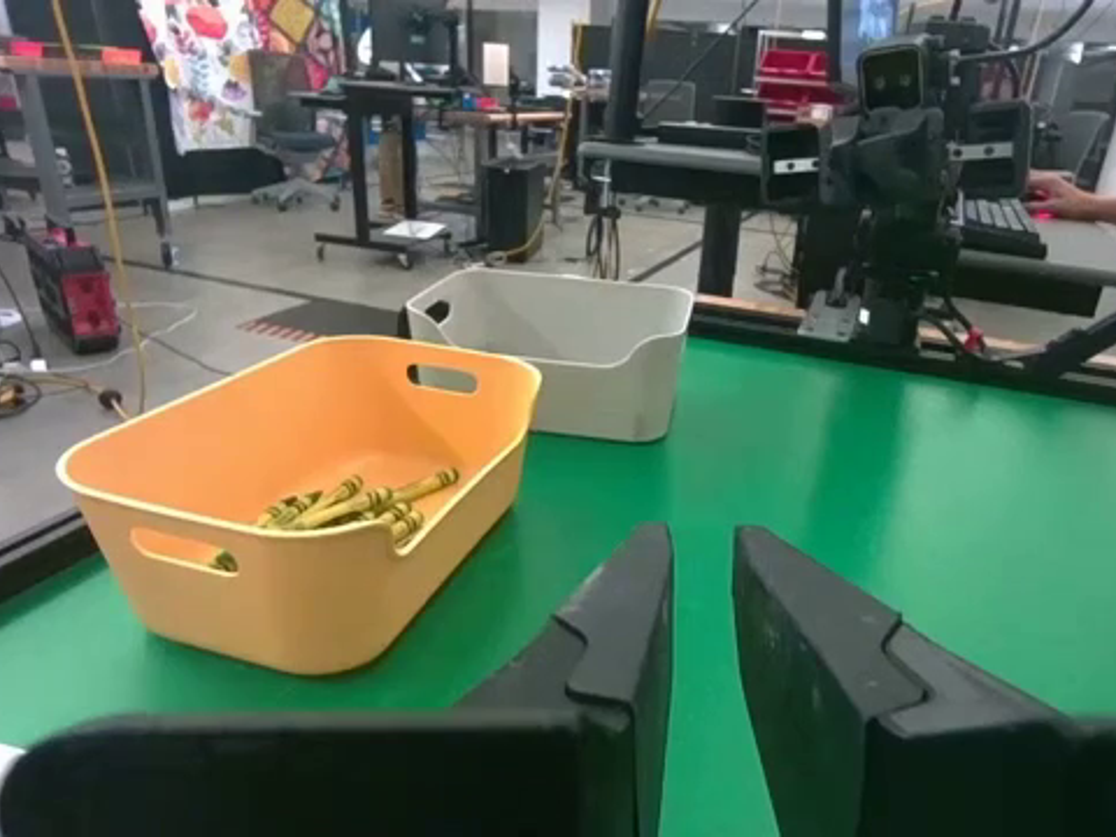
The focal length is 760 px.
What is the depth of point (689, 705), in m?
0.31
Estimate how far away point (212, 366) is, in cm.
279.1
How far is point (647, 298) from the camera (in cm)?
60.9
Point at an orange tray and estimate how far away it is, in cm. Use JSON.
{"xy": [322, 417], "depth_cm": 44.4}
